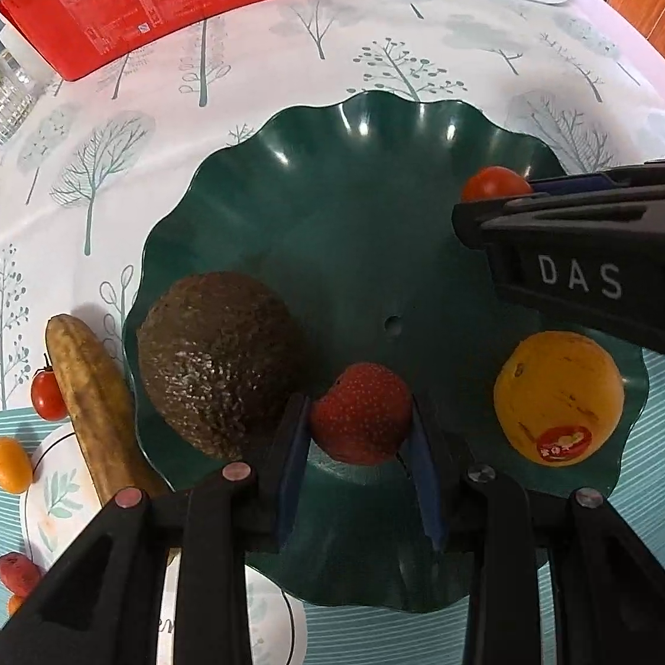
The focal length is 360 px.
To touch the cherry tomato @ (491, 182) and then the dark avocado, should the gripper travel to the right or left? left
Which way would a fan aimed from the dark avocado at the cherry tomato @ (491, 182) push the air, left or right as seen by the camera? right
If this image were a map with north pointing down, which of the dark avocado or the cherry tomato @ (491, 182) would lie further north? the dark avocado
